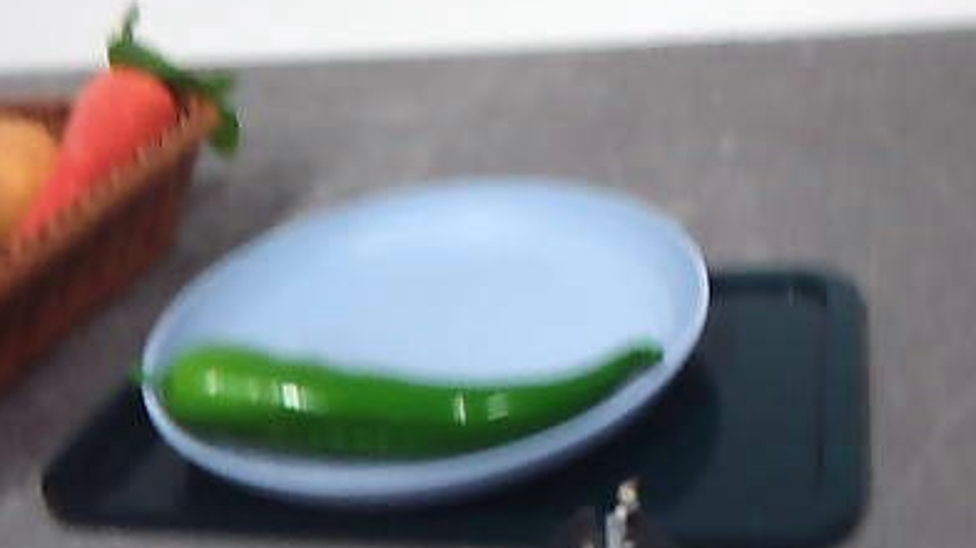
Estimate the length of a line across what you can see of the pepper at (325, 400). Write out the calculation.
True size ≈ 13.8 cm
Endpoints: (163, 401), (601, 399)
Size in the image = √((601 − 163)² + (401 − 399)²) = 438 px
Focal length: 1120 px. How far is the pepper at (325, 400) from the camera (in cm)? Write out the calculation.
Distance from the camera = focal length × true size / size in the image = 1120 × 13.8 / 438 = 35.3 cm
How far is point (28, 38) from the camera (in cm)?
82.3
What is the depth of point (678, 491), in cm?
34.5
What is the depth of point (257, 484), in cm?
33.9
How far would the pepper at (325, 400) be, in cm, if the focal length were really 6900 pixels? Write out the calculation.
Distance from the camera = focal length × true size / size in the image = 6900 × 13.8 / 438 = 217.4 cm
